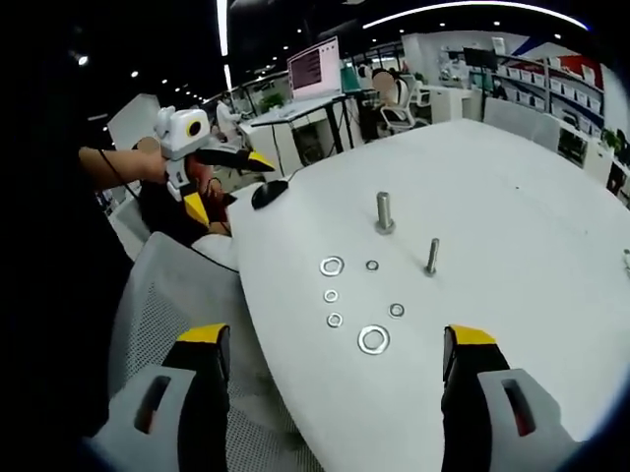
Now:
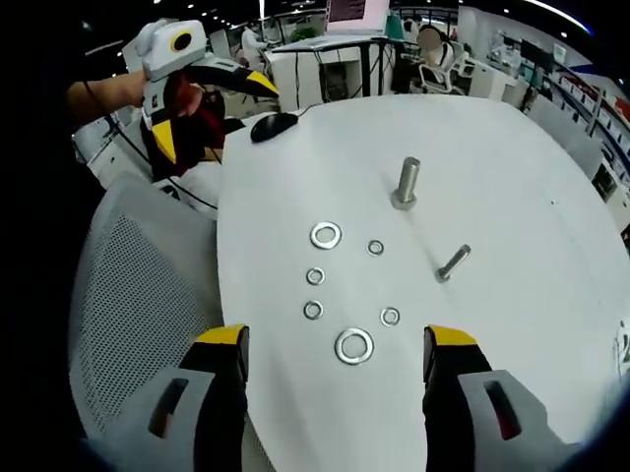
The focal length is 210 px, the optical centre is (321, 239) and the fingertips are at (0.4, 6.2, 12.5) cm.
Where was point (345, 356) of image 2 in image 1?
[367, 348]
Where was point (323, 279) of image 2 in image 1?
[337, 297]
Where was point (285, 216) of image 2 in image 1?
[296, 260]
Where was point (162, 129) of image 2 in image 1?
[193, 199]
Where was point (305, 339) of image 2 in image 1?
[332, 343]
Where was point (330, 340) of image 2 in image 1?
[353, 339]
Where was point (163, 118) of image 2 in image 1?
[191, 191]
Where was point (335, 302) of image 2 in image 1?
[350, 311]
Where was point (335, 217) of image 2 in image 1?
[335, 252]
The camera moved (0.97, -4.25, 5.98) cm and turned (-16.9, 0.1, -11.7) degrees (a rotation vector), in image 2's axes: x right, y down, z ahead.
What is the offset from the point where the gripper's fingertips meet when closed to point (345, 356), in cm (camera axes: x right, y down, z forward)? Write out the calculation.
Match in image 1: (367, 348)
Lens distortion: large, but it has little effect on this depth
Corrected for the turn = (367, 348) rotated by (16.9, -0.1, 11.7) degrees = (347, 284)
Disparity in y = 284 - 356 = -72 px
Pixels from centre = 284 - 239 = 45 px
Depth = (focal length * move down - pixels from centre * move ahead) / disparity = (210 * (-4.25) - 45 * 5.98) / (-72) = (-892.5 - 269.1) / (-72) = -1161.6 / (-72) = 16.1 cm
Right of the camera ≈ 2.0 cm
Down from the camera ≈ 10.1 cm
Offset = (right, down, depth) - fingertips = (2.0, 10.1, 16.1) - (0.4, 6.2, 12.5) = (1.6, 3.9, 3.6) cm
Between the fingers? no
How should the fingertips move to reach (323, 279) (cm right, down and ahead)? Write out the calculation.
Match in image 1: (337, 297)
Lens distortion: small
Corrected for the turn = (337, 297) rotated by (16.9, -0.1, 11.7) degrees = (331, 236)
Disparity in y = 236 - 279 = -43 px
Pixels from centre = 236 - 239 = -3 px
Depth = (focal length * move down - pixels from centre * move ahead) / disparity = (210 * (-4.25) - (-3) * 5.98) / (-43) = (-892.5 - (-17.94)) / (-43) = -874.56 / (-43) = 20.3 cm
Right of the camera = (x - centre x) * depth / focal length = (323 - 321) * 20.3 / 210 = 0.2 cm
Down from the camera = (y - centre y) * depth / focal length = (279 - 239) * 20.3 / 210 = 3.9 cm
Offset = (right, down, depth) - fingertips = (0.2, 3.9, 20.3) - (0.4, 6.2, 12.5) = (-0.2, -2.3, 7.8) cm
Between the fingers? no
